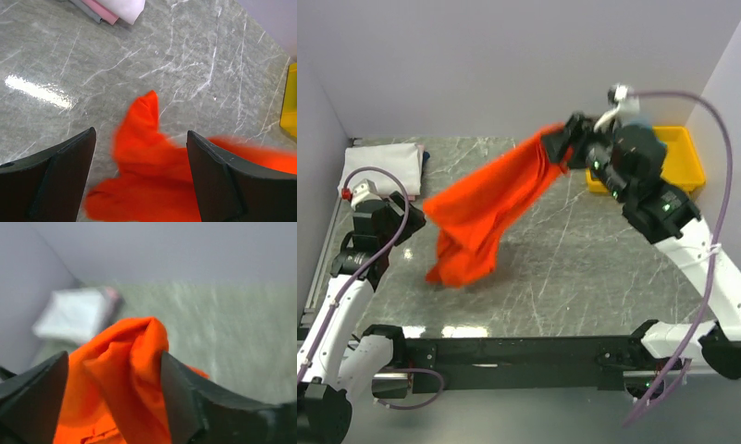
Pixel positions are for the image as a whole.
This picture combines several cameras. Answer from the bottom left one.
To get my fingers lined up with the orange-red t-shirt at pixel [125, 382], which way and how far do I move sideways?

I'd say 0.008 meters right.

